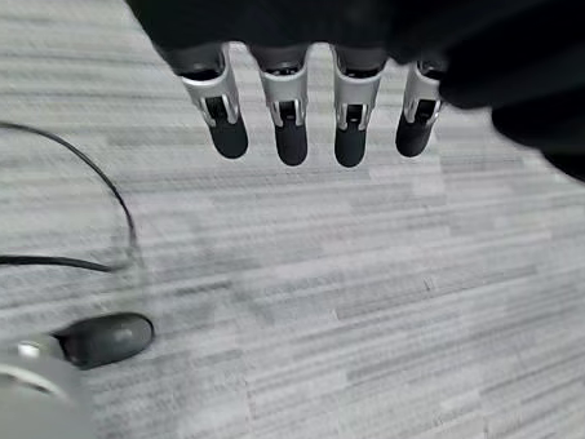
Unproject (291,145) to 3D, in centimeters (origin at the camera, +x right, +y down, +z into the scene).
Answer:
(0.0, -3.3, 18.9)

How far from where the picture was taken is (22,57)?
63.9 cm

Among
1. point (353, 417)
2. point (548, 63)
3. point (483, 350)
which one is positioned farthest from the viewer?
point (483, 350)

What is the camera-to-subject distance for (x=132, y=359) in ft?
1.994

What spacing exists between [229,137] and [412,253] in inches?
26.66

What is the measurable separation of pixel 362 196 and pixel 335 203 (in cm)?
6.0

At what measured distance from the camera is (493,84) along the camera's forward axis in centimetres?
7.5

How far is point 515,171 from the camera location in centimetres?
91.7

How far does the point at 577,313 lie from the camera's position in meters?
0.918

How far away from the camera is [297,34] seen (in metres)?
0.083

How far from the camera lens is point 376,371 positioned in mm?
719

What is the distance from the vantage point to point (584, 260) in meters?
0.954

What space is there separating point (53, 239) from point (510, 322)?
2.850ft

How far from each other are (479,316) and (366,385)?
1.000 feet

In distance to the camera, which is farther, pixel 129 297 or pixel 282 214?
pixel 282 214

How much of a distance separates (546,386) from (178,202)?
2.891ft

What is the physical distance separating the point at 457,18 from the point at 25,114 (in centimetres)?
69.5

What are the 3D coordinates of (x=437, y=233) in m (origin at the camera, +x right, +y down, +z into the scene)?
(0.301, 0.028, 0.815)

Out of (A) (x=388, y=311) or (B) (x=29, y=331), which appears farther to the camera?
(A) (x=388, y=311)

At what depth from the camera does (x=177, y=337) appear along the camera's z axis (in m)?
0.629

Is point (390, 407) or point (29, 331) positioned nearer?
point (29, 331)

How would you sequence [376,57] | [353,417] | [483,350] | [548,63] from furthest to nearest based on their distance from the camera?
1. [483,350]
2. [353,417]
3. [376,57]
4. [548,63]

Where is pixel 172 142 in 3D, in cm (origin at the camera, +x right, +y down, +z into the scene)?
(-18.3, -11.7, 67.4)
